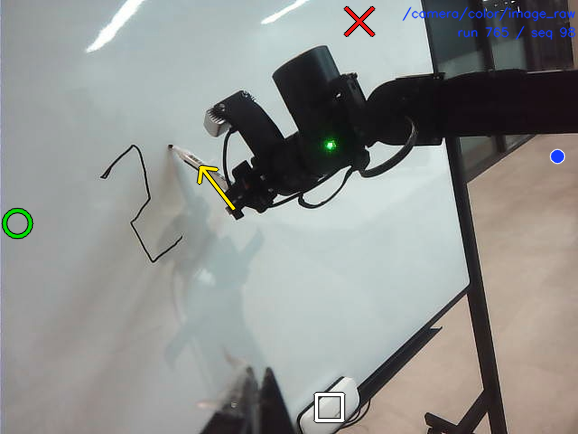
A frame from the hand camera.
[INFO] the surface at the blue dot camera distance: 394 centimeters
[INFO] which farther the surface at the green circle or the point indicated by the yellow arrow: the point indicated by the yellow arrow
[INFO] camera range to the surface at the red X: 75 centimeters
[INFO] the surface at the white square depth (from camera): 71 centimeters
